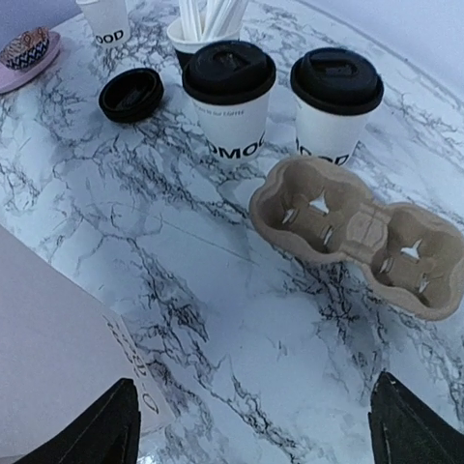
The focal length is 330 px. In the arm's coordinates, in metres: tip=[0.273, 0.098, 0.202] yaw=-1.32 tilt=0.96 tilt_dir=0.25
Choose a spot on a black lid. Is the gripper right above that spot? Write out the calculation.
Black lid: pixel (335, 81)
Spot straight below the gripper: (256, 397)
Offset right in the picture ≈ 0.074 m
Offset up in the picture ≈ 0.236 m
Picture right, in the arm's axes = (cos(yaw), sin(yaw)) = (cos(-1.32), sin(-1.32)) = (0.248, -0.969)
Picture up, in the arm's axes = (-sin(yaw), cos(yaw)) = (0.969, 0.248)
Move = offset right × picture right + offset up × picture up = 0.074 × (0.248, -0.969) + 0.236 × (0.969, 0.248) = (0.247, -0.013) m
Goal = tip + move = (0.273, 0.098) + (0.247, -0.013) = (0.520, 0.085) m
Length of the move = √(0.247² + (-0.013)²) = 0.247 m
Lined up (within 0.02 m)? 0.247 ≥ 0.02, so no
